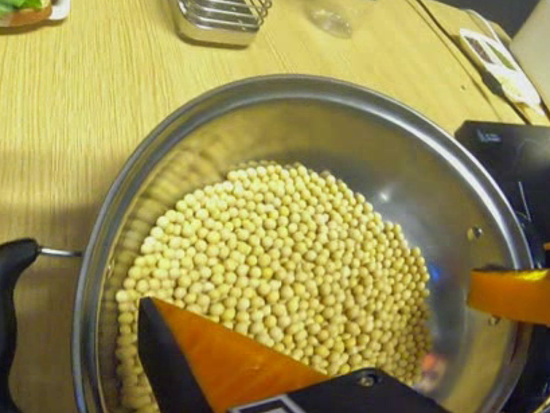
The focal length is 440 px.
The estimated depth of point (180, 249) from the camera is 218 mm.
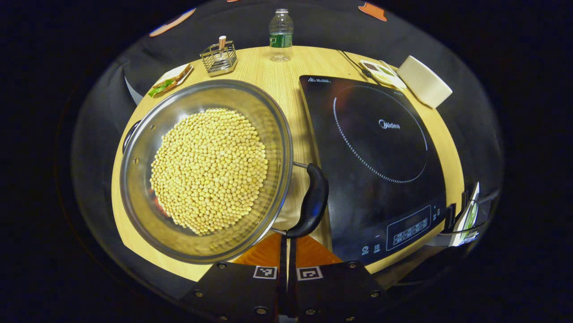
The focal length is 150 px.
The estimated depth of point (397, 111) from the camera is 183 mm.
